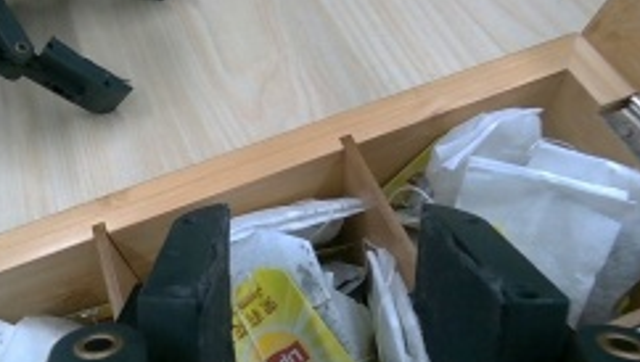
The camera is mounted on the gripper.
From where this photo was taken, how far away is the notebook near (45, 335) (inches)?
I don't see the notebook anywhere in the frame.
Where in the image can you see a yellow tea bag?
(289, 358)
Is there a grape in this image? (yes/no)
No
